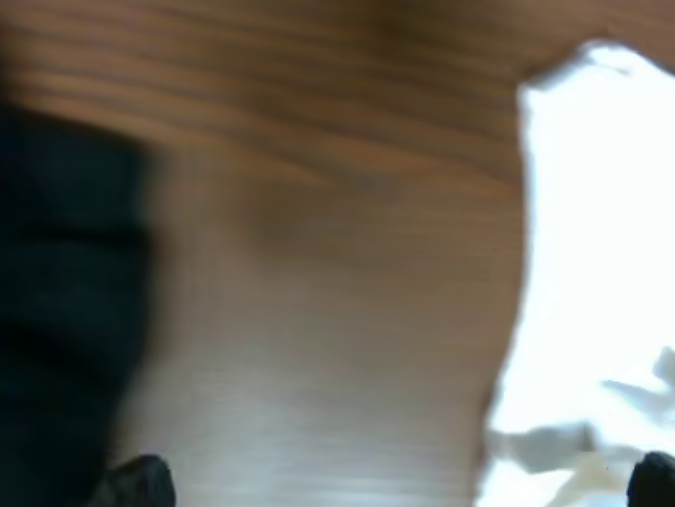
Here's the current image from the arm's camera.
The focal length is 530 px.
<question>Would the black garment at pixel (13,251) be on the left or right hand side of a person looking over the camera's shoulder? Answer in JSON.</question>
<answer>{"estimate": "left"}</answer>
<question>Which side of the frame should the arm head for if it wants to avoid the black garment at pixel (13,251): left or right? Answer in JSON.</question>
<answer>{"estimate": "right"}</answer>
